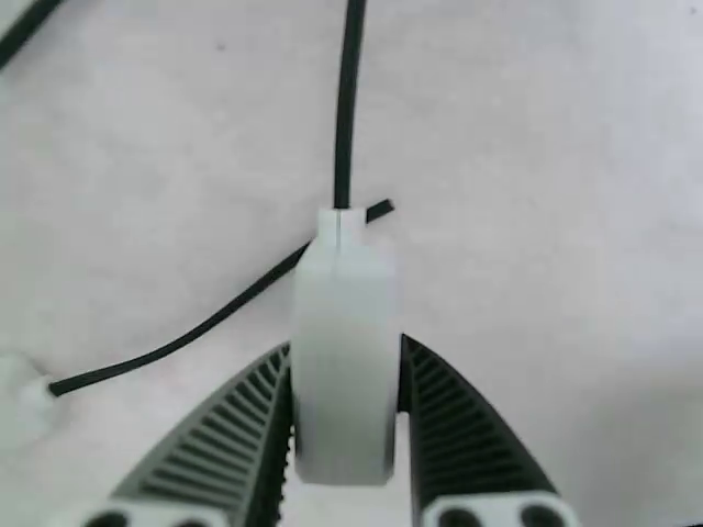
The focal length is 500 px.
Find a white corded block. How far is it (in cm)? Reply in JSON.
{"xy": [345, 343], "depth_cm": 10.5}
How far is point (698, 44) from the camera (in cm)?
10.5
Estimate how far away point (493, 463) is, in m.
0.088
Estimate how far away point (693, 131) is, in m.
0.117
